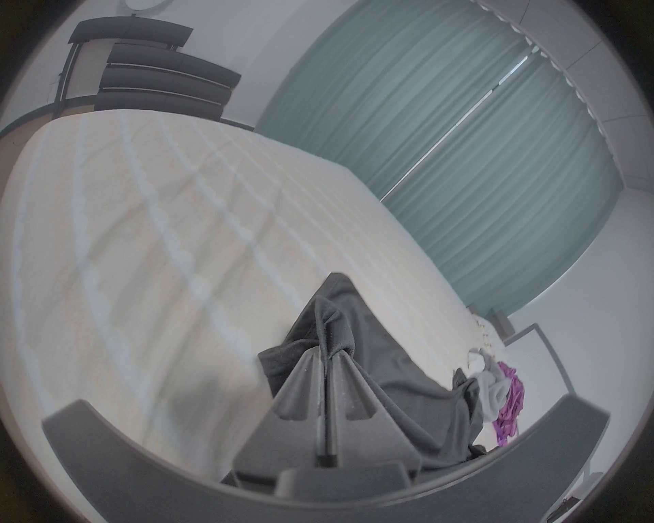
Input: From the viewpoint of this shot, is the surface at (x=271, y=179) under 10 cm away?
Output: no
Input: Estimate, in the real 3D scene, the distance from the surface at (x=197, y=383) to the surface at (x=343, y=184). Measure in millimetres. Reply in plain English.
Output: In the real scene, the surface at (x=197, y=383) and the surface at (x=343, y=184) are separated by 763 mm, point to point.
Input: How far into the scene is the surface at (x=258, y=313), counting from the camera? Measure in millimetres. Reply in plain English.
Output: Measured from the camera, the surface at (x=258, y=313) is 148 mm away.
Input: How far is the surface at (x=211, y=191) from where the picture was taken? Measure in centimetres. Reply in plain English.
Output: From the lens, the surface at (x=211, y=191) is about 19.4 cm away.
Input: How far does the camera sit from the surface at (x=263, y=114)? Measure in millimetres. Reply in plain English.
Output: The surface at (x=263, y=114) has a depth from the camera of 1587 mm.
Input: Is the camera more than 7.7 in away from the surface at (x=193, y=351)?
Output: no
